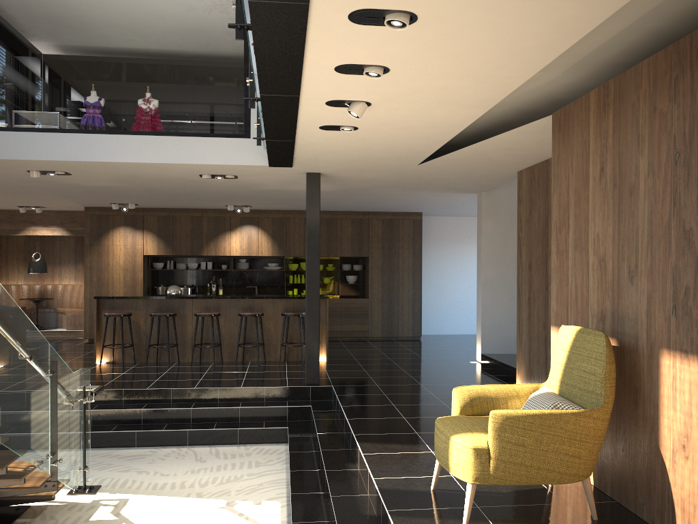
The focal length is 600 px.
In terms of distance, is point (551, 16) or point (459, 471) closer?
point (551, 16)

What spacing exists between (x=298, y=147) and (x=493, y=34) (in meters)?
3.23

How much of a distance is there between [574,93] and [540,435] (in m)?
3.28

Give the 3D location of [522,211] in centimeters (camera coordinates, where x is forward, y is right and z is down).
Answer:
(738, 212, -72)

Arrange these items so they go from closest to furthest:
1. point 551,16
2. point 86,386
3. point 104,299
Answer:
point 551,16, point 86,386, point 104,299

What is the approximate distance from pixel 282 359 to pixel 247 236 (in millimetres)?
3648

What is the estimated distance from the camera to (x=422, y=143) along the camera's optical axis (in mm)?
5915

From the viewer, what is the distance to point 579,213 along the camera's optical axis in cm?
430

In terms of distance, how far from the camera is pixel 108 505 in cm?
511

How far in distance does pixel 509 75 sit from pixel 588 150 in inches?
32.8

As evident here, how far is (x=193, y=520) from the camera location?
4818 millimetres

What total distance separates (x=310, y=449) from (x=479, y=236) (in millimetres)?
4882

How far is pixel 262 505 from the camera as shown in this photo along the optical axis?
16.8ft

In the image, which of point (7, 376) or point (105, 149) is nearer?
point (7, 376)

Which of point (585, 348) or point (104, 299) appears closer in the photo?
point (585, 348)

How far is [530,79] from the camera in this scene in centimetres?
492

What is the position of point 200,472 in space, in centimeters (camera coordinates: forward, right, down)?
(595, -146, 199)

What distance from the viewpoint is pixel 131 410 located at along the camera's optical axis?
7.04 metres

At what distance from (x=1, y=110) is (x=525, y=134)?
95.6 ft

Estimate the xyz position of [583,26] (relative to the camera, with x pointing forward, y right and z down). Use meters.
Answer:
(3.07, 1.19, -1.24)

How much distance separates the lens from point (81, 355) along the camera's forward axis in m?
10.2

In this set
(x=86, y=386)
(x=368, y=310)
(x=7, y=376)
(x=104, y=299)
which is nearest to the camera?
(x=7, y=376)

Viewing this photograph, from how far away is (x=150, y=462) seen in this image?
20.5 feet
